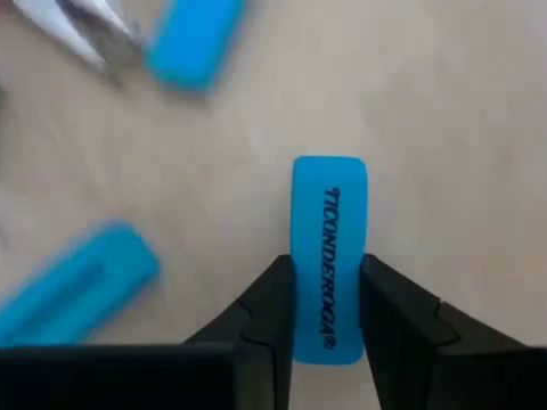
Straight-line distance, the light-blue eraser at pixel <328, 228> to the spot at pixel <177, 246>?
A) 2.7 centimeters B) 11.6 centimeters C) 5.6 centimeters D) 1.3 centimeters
C) 5.6 centimeters
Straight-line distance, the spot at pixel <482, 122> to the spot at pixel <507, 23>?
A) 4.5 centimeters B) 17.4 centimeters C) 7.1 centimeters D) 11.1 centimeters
A) 4.5 centimeters
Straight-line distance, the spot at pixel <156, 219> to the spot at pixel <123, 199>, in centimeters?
1.3 centimeters
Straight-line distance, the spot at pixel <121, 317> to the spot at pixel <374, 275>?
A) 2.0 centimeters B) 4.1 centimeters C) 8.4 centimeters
C) 8.4 centimeters
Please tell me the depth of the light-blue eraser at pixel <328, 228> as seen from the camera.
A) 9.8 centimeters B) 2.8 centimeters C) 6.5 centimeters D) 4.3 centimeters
A) 9.8 centimeters
